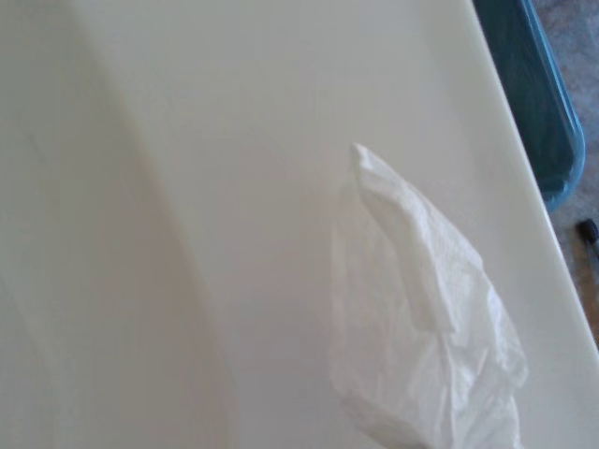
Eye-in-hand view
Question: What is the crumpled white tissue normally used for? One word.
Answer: Wiping

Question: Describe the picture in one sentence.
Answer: A crumpled white tissue is seen against a smooth off-white surface, with part of a teal container and a small dark object beyond its edge at the right.

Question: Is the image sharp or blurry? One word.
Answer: Blurry

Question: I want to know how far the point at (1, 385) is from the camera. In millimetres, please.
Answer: Maybe 203 millimeters.

